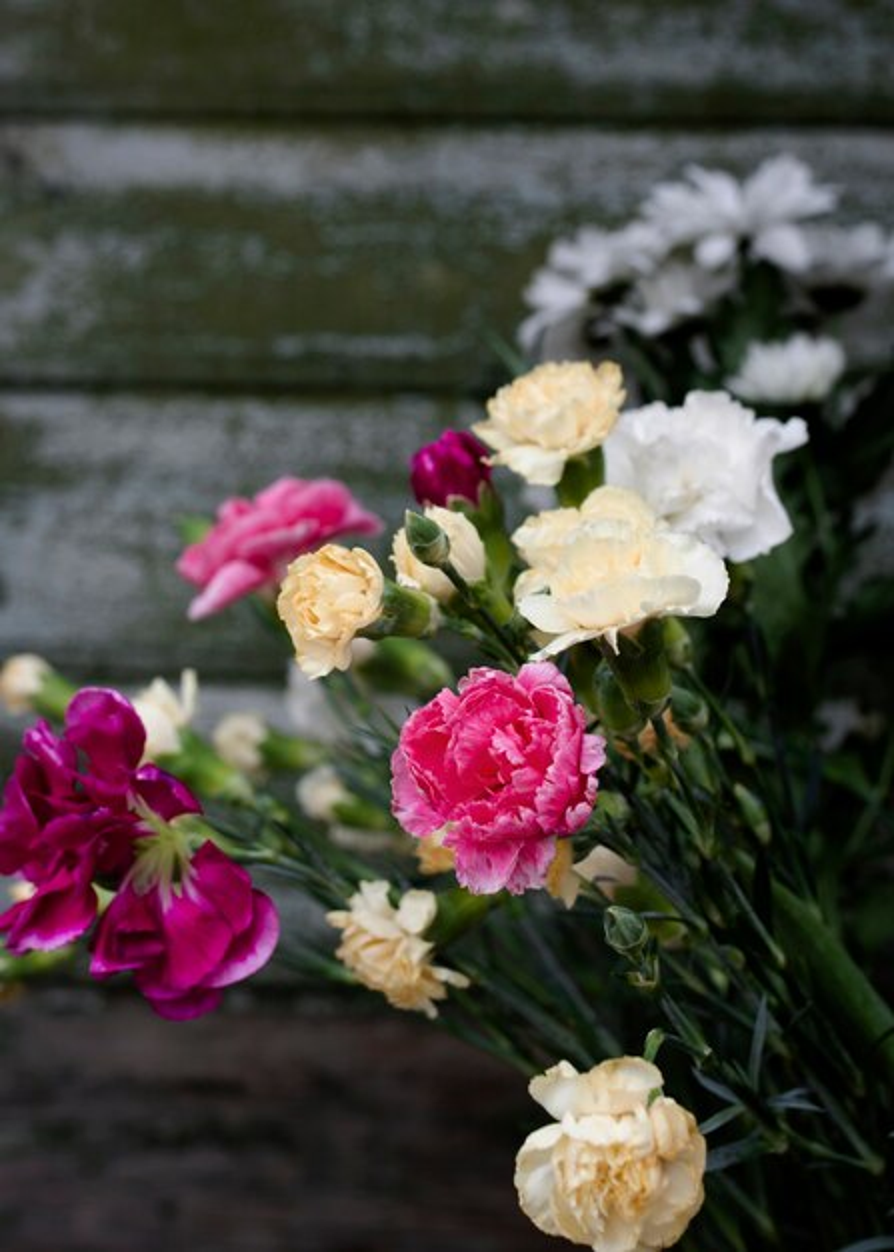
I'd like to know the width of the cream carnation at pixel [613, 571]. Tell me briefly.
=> Around 4.7 centimetres across.
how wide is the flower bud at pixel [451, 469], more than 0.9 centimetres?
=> yes
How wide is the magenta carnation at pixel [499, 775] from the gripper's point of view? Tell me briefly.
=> Maybe 5.2 centimetres.
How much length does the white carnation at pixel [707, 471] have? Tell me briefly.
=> 5.1 centimetres end to end.
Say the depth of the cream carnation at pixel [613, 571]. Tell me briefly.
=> Approximately 49.8 centimetres.
